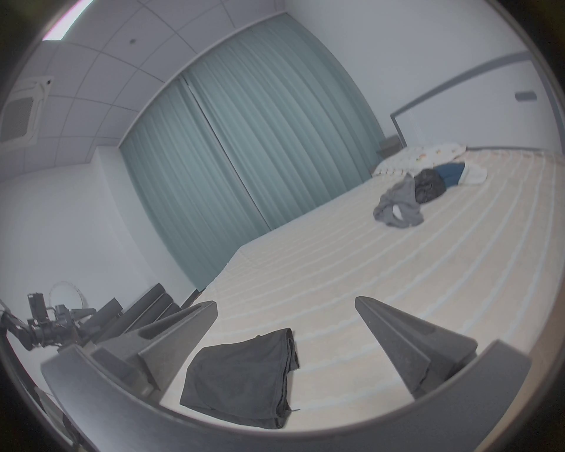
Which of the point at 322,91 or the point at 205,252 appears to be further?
the point at 205,252

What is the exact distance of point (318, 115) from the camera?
138.3cm

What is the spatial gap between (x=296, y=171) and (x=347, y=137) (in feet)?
2.235

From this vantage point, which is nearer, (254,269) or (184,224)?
(254,269)

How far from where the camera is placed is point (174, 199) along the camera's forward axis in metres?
1.803

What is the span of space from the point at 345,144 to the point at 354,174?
1.130 ft

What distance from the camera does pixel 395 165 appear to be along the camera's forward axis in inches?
36.14

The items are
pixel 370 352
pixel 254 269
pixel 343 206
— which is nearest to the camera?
pixel 370 352

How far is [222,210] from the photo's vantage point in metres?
1.798

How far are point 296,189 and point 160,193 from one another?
1914 millimetres

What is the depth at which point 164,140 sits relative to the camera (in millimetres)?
1570

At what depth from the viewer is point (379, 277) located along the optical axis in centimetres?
33.7

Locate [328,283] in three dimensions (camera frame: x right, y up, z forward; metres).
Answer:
(0.140, -0.170, 0.429)

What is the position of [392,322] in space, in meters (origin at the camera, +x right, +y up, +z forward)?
(0.052, -0.045, 0.054)

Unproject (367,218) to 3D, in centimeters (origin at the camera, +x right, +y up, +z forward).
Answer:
(39.7, 3.8, 64.8)

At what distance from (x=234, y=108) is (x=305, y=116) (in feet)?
2.658

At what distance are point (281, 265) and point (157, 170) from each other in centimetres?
223.1

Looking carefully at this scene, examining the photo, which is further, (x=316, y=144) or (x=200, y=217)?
(x=200, y=217)

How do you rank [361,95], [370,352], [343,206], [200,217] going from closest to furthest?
[370,352], [343,206], [361,95], [200,217]

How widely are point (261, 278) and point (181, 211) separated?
1783 millimetres

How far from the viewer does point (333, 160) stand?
1.521 m

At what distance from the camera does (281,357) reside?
261mm

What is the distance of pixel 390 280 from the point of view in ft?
1.010
